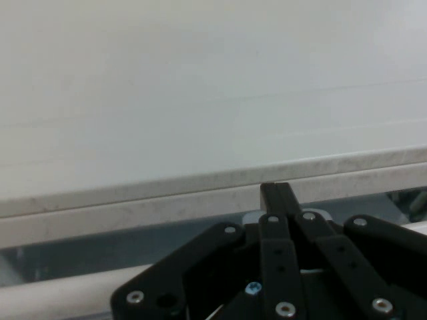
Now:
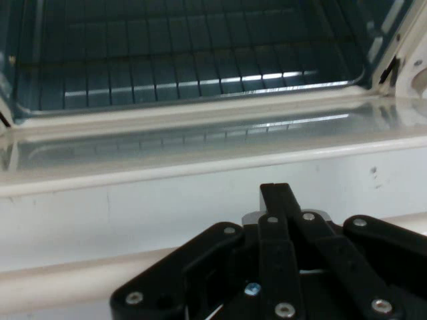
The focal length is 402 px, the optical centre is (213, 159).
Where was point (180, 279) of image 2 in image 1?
on the gripper
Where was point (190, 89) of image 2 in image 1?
hidden
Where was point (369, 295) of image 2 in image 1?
on the gripper
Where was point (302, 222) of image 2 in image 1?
on the gripper
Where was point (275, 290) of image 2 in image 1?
on the gripper
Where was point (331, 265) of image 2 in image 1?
on the gripper
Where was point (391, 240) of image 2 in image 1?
on the gripper
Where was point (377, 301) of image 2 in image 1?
on the gripper
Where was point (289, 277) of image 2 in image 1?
on the gripper
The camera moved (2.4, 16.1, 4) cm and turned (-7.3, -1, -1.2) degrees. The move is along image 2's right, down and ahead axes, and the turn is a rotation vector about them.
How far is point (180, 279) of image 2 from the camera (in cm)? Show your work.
In image 1: it moves with the camera, so can't triangulate
Estimated depth ≈ 11.4 cm
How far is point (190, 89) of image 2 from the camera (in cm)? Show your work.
In image 1: hidden, so can't triangulate
Estimated depth ≈ 47.4 cm
